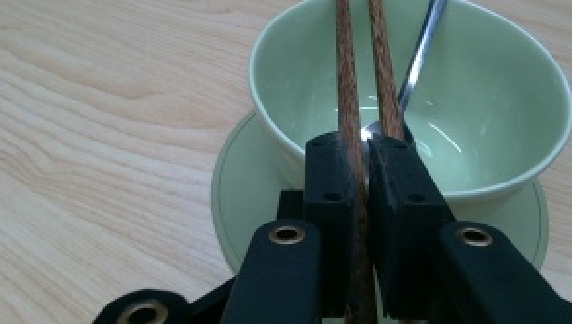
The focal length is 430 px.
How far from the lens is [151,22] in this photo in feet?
1.008

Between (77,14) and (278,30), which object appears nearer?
(278,30)

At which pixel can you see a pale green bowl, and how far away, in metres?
(494,88), 0.185 metres

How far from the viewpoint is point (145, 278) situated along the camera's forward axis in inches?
7.16

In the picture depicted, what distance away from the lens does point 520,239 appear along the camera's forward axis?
0.180 meters

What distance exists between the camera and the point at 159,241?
19.3 centimetres

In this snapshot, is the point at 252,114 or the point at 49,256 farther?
the point at 252,114

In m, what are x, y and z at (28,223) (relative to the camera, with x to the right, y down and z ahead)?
(-0.116, 0.028, 0.202)

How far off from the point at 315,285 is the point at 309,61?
15.2 centimetres

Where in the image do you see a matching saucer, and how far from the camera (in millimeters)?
(235, 186), 206 millimeters

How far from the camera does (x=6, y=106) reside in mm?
253

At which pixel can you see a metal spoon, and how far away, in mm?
(440,10), 190 mm

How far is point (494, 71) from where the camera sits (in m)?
0.184

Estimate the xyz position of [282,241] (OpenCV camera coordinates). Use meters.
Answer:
(0.000, 0.013, 0.071)

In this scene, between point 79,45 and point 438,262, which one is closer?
point 438,262

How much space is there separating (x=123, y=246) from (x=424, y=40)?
16.3 cm

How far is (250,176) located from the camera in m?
0.209

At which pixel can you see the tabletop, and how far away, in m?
(55, 69), 0.274 m

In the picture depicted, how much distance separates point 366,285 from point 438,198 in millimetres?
25

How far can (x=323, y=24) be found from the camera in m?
0.195

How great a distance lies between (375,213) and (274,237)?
0.085 ft
